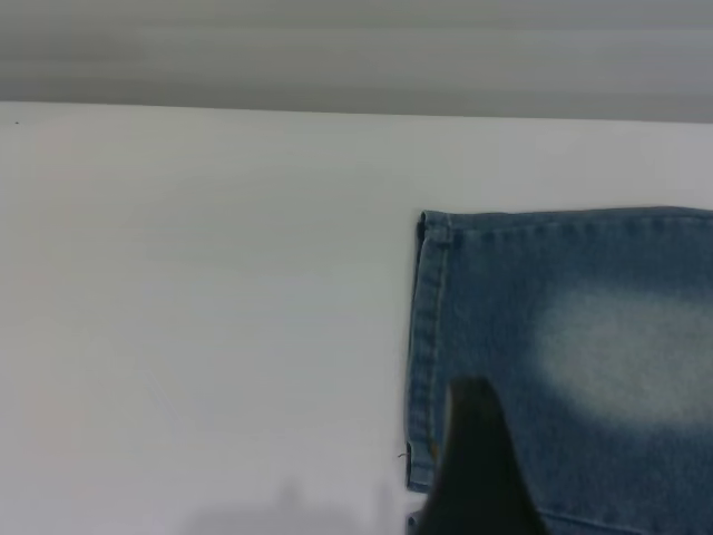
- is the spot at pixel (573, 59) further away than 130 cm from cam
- no
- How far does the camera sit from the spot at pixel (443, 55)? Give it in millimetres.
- 538 mm
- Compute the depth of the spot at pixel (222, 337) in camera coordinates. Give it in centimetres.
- 44.0 cm
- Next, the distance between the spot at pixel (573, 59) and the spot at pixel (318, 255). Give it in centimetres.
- 26.4 cm
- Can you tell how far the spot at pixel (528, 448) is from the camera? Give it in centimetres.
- 42.1 cm
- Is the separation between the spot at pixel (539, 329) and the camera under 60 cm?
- yes
